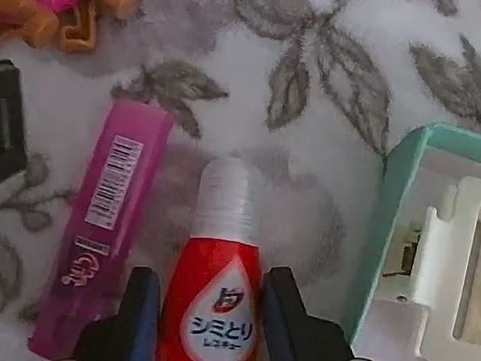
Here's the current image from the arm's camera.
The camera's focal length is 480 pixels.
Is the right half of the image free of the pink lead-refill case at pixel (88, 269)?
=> yes
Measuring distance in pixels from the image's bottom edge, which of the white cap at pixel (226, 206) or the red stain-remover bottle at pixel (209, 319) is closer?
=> the red stain-remover bottle
